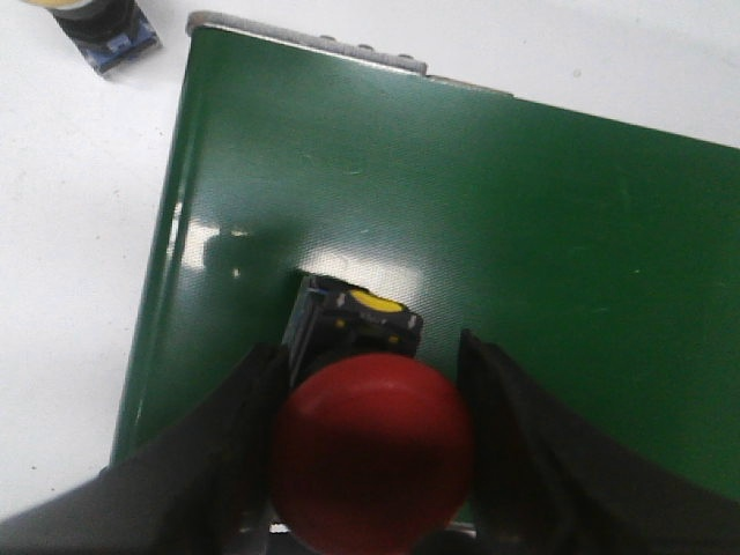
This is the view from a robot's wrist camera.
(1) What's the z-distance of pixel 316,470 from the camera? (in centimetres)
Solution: 10.3 cm
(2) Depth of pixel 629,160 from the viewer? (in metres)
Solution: 0.205 m
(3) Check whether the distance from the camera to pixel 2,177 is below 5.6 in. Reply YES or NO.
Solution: NO
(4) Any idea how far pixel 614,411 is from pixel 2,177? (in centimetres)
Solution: 25.7 cm
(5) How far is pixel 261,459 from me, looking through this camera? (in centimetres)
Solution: 10.1 cm
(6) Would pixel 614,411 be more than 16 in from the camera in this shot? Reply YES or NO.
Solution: NO
